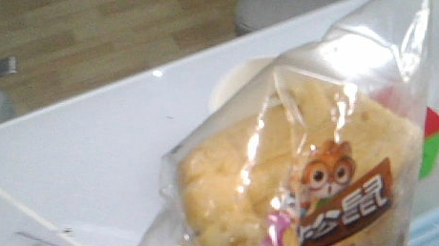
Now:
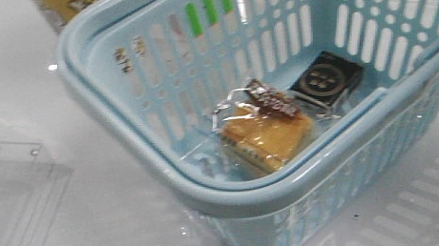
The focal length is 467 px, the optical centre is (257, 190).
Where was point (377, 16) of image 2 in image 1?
out of view
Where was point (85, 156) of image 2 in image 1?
out of view
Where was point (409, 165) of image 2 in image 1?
out of view
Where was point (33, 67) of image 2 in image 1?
hidden
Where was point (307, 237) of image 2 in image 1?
out of view
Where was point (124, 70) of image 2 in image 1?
out of view
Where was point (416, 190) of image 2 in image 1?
out of view
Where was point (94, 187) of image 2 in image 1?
out of view
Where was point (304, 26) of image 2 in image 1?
out of view
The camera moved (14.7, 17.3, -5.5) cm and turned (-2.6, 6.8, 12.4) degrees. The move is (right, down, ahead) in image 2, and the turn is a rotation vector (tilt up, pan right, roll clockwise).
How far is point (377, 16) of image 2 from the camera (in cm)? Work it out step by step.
Match in image 1: out of view, so can't triangulate
Depth by eye ≈ 47.2 cm
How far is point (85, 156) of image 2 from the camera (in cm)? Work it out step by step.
Match in image 1: out of view, so can't triangulate
Depth by eye ≈ 52.8 cm
